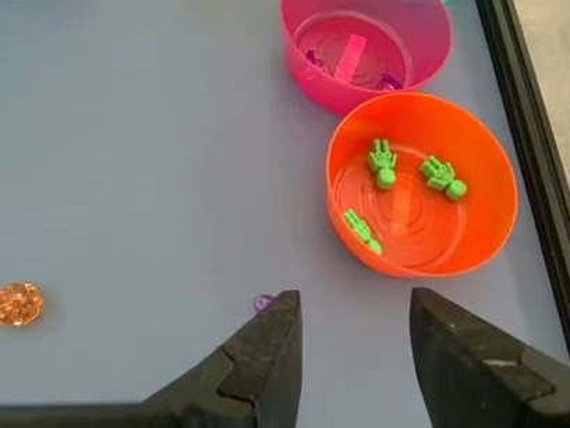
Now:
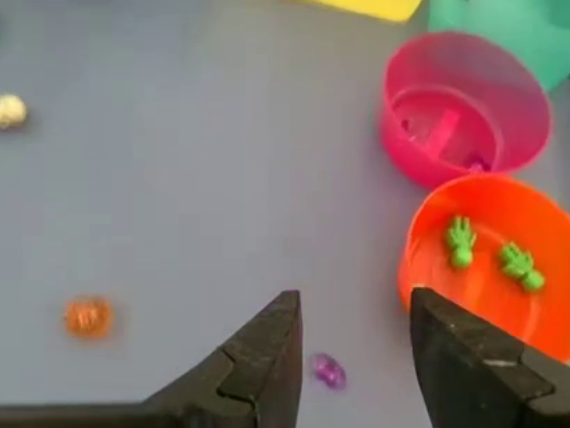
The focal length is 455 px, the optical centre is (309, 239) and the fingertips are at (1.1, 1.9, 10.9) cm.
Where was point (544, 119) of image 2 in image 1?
[445, 30]
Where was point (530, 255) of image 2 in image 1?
[450, 166]
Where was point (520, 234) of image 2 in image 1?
[438, 147]
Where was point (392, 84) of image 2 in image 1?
[291, 18]
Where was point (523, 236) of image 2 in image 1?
[441, 148]
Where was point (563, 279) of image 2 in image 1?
[483, 184]
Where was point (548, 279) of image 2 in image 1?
[469, 185]
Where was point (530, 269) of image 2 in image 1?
[452, 179]
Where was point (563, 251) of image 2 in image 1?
[481, 157]
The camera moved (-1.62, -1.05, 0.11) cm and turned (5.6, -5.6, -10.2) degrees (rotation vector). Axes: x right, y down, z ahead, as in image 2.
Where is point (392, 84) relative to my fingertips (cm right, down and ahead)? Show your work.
In image 1: (291, 18)
Lens distortion: small
Corrected for the turn = (291, 18) rotated by (-5.6, 5.6, 10.2) degrees = (369, 74)
Parallax in x = 369 - 392 = -23 px
Pixels from centre = 369 - 309 = 60 px
Depth = (focal length * move right - pixels from centre * move ahead) / parallax = (455 * (-1.62) - 60 * 0.11) / (-23) = (-737.1 - 6.6) / (-23) = -743.7 / (-23) = 32.3 cm
Right of the camera = (x - centre x) * depth / focal length = (392 - 309) * 32.3 / 455 = 5.9 cm
Down from the camera = (y - centre y) * depth / focal length = (84 - 239) * 32.3 / 455 = -11.0 cm
Offset = (right, down, depth) - fingertips = (5.9, -11.0, 32.3) - (1.1, 1.9, 10.9) = (4.8, -12.9, 21.4) cm
Between the fingers? no
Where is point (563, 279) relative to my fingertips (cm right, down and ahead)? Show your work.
In image 1: (483, 184)
Lens distortion: small, but the point shifts too little to triangulate reliably
Depth ≈ 28.1 cm
Right of the camera = (x - centre x) * depth / focal length = (563 - 309) * 28.1 / 455 = 15.7 cm
Down from the camera = (y - centre y) * depth / focal length = (279 - 239) * 28.1 / 455 = 2.5 cm
Offset = (right, down, depth) - fingertips = (15.7, 2.5, 28.1) - (1.1, 1.9, 10.9) = (14.6, 0.6, 17.2) cm
Between the fingers? no
